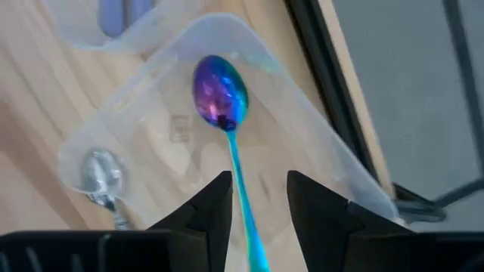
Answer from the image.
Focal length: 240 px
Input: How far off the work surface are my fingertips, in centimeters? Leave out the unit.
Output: 12.2
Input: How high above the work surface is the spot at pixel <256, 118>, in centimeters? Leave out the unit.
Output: 0.0
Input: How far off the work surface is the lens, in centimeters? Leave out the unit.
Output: 22.4
